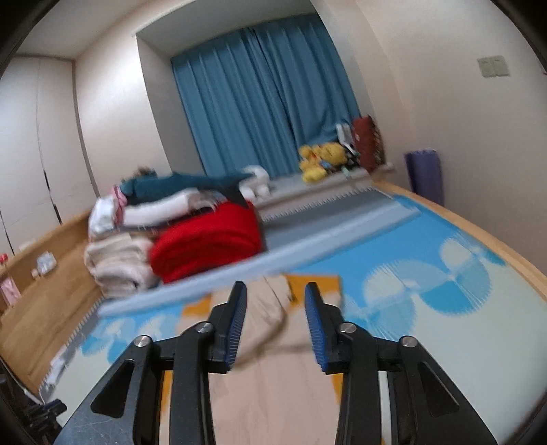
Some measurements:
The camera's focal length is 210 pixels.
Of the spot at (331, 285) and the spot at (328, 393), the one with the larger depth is the spot at (331, 285).
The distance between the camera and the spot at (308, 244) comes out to 91.2 cm.
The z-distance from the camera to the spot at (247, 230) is 93.8 cm.
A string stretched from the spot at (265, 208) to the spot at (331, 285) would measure 85.5 cm.
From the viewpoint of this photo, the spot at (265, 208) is 138.5 cm away.
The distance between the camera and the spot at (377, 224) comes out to 84.9 cm.
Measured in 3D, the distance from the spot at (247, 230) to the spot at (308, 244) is 27.6 cm.
